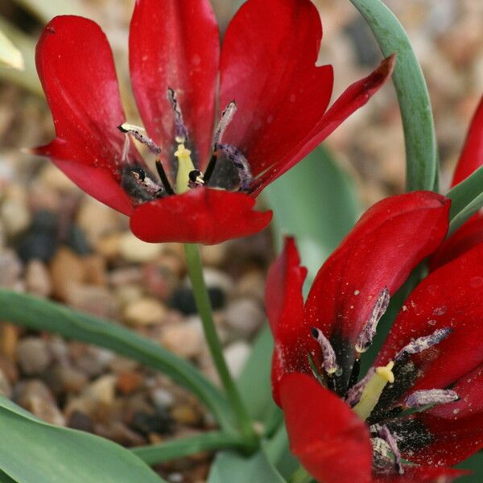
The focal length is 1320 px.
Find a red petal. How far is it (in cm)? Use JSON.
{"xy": [84, 105], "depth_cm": 29.8}
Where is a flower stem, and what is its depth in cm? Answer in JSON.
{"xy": [216, 343], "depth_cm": 32.8}
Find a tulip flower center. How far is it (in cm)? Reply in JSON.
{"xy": [183, 158], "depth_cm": 31.4}
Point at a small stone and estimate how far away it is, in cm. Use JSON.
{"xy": [66, 271], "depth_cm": 42.8}
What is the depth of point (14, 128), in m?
0.490
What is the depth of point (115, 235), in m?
0.454
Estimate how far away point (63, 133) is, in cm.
28.7
